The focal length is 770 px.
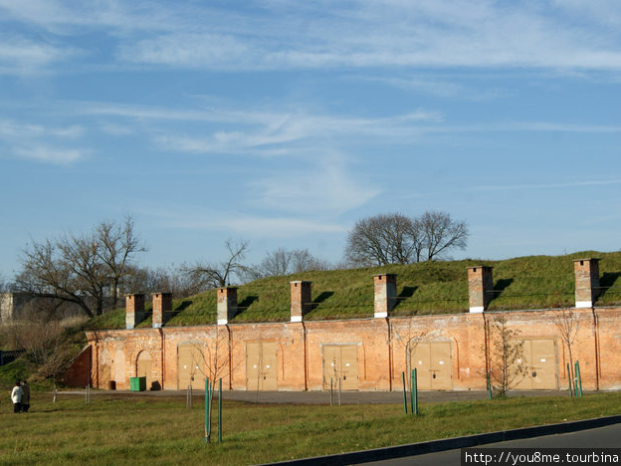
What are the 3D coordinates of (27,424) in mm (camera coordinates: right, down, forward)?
(-8613, 5830, 23327)

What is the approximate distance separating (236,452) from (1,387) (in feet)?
120

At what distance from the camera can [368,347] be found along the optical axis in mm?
37834

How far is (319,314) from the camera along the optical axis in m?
40.0

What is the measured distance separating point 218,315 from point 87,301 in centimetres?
3680

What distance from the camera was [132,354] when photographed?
4667 centimetres

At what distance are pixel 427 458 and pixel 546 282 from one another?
23.7m

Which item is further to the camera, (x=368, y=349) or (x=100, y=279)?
(x=100, y=279)

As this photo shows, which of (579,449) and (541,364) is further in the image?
(541,364)

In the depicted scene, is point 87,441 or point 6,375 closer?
point 87,441

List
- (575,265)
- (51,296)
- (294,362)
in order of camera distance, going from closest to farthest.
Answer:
1. (575,265)
2. (294,362)
3. (51,296)

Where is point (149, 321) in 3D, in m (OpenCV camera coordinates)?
(-9.89, 5.42, 47.31)

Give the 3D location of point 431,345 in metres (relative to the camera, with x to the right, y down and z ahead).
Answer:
(5.64, 5.22, 36.07)

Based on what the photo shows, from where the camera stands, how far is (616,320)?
31588mm

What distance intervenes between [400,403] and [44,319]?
157ft

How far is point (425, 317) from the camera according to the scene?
36220 mm

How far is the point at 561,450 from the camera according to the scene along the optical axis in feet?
41.5

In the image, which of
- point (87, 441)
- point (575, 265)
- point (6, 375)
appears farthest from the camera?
point (6, 375)

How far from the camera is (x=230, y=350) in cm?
4262

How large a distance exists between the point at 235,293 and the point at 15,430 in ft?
77.7

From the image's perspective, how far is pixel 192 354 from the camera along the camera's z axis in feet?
144

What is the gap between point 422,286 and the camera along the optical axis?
1533 inches

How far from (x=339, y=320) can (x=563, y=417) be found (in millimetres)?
22401
